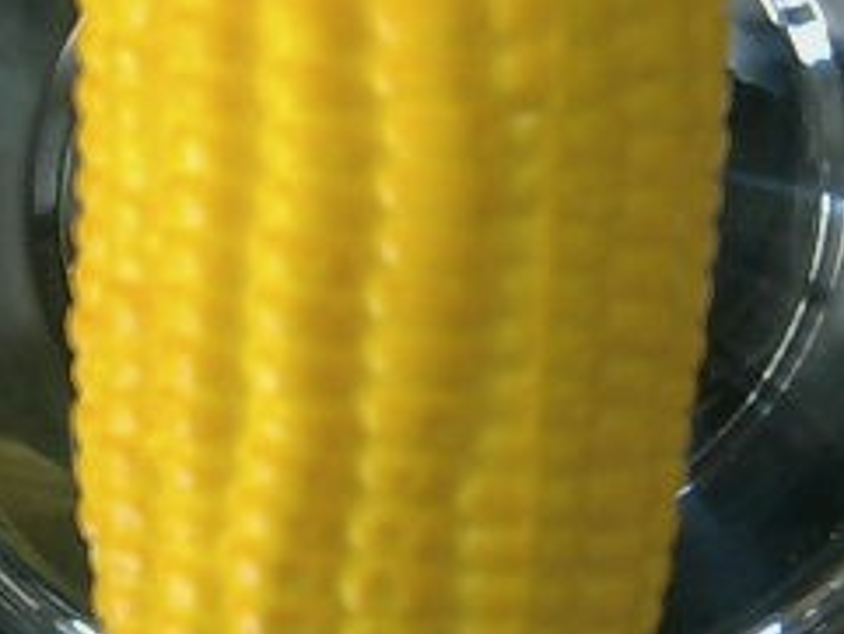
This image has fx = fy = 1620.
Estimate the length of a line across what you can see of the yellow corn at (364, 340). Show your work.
True span ≈ 4.9 cm
Endpoints: (68, 333), (705, 349)
Apparent span = √((705 − 68)² + (349 − 333)²) = 637 px
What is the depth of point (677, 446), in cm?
12.7
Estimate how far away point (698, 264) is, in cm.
12.2
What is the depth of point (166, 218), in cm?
11.6
